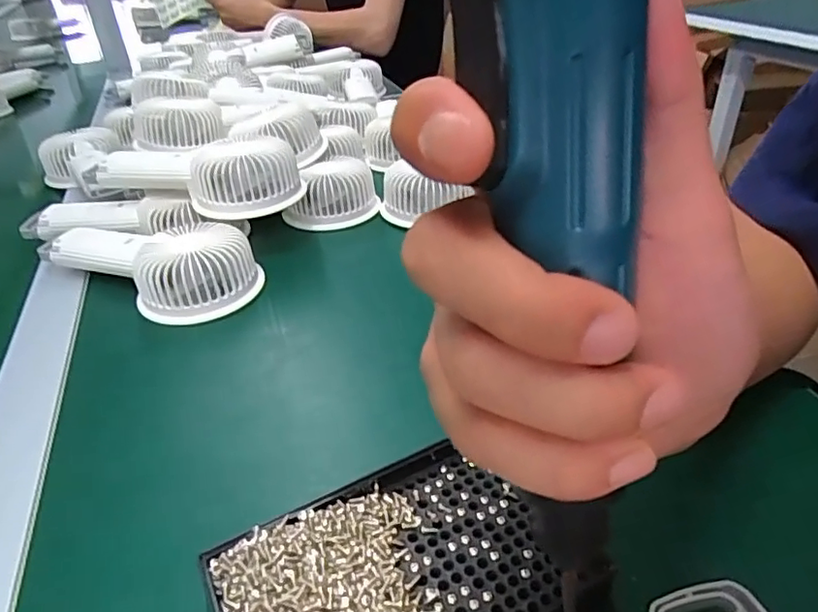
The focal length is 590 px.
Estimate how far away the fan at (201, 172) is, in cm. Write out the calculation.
Edge pixels: (98, 185), (298, 171)
Real size ≈ 16.7 cm
Size in the image = sqrt((298 - 98)^2 + (185 - 171)^2) = 200 px
Depth = focal length * real size / size in the image = 590 * 16.7 / 200 = 49.3 cm
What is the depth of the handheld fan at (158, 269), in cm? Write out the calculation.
Edge pixels: (49, 260), (253, 251)
Real size ≈ 15.6 cm
Size in the image = sqrt((253 - 49)^2 + (260 - 251)^2) = 204 px
Depth = focal length * real size / size in the image = 590 * 15.6 / 204 = 45.1 cm
